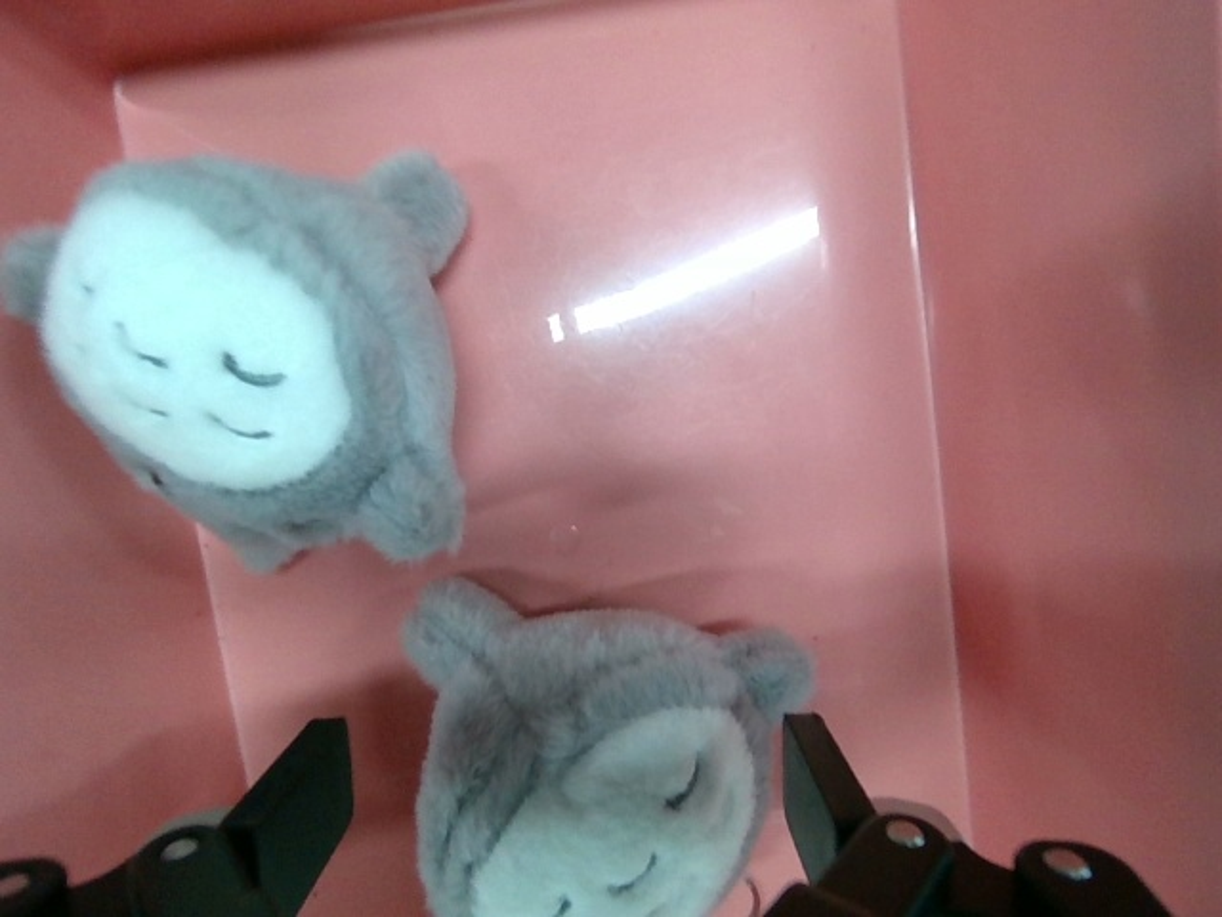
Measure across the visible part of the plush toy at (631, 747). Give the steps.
Real span ≈ 7.9 cm
Opposite edges: (428, 747), (770, 747)
Span in pixels = 770 - 428 = 342 px
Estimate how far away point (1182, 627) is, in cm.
13.0
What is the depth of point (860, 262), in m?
0.20
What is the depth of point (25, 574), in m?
0.16
